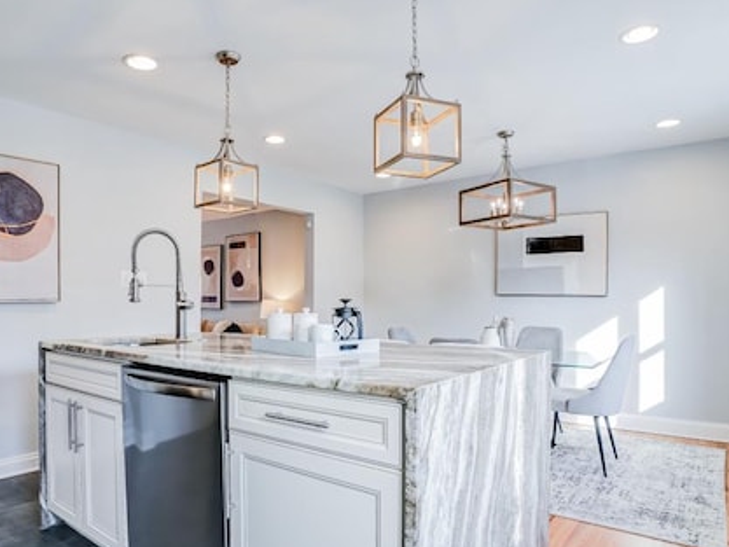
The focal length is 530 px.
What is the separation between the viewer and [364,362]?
1.75 m

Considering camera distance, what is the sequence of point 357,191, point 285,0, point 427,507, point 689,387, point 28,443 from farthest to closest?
1. point 357,191
2. point 689,387
3. point 28,443
4. point 285,0
5. point 427,507

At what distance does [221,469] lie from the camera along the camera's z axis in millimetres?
1626

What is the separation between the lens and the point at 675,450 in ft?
13.6

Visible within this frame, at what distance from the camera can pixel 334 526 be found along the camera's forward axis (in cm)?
135

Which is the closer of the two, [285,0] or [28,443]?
[285,0]

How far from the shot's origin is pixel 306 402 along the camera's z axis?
1414 mm

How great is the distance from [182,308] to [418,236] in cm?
379

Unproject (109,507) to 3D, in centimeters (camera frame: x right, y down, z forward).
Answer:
(-104, 95, 203)

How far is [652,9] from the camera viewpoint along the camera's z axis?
8.35 feet

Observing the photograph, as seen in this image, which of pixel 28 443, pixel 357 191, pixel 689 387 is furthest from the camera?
pixel 357 191

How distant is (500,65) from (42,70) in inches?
101

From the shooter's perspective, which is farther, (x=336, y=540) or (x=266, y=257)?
(x=266, y=257)

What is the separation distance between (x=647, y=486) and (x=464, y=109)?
2655 mm

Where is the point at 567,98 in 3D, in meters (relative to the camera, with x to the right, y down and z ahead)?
(1.29, -1.12, 3.60)

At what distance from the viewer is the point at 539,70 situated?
3148 millimetres

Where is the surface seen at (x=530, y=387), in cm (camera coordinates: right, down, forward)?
(57, 40, 187)

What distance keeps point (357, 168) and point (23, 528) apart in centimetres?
403

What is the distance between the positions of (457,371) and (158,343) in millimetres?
1817

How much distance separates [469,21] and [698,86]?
5.83 feet

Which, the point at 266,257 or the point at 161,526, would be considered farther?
the point at 266,257

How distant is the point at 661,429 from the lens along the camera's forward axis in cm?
466

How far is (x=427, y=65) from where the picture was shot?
9.87 feet
